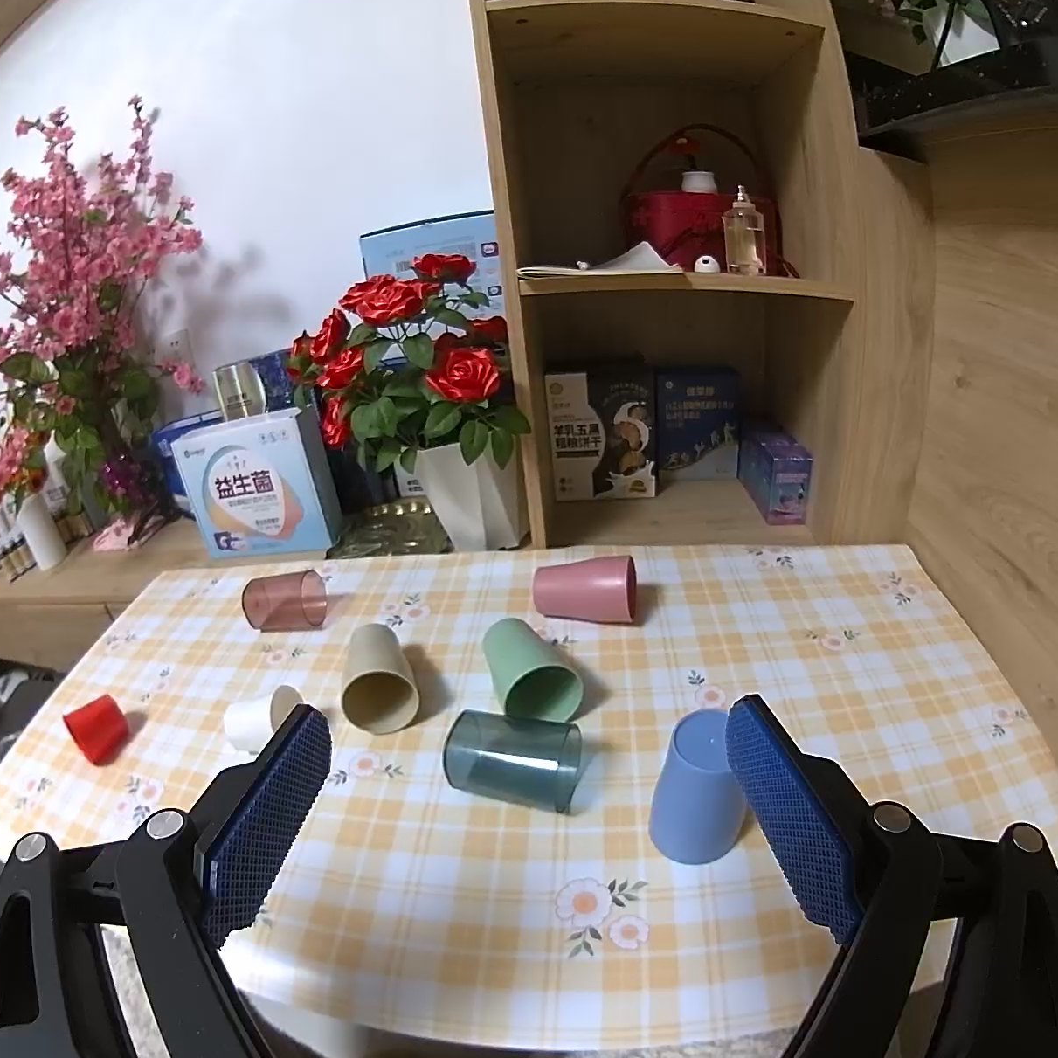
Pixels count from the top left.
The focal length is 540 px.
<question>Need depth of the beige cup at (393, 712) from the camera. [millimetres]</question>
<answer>Somewhere near 492mm.</answer>
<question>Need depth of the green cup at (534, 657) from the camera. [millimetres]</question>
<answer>Somewhere near 445mm.</answer>
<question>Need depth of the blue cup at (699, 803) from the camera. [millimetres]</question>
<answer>Somewhere near 301mm.</answer>
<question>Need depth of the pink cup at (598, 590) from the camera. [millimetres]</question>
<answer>Somewhere near 552mm.</answer>
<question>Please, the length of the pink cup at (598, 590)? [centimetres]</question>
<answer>11.0cm or so.</answer>
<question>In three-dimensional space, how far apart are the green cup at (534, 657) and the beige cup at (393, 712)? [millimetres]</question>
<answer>I'd say 154mm.</answer>
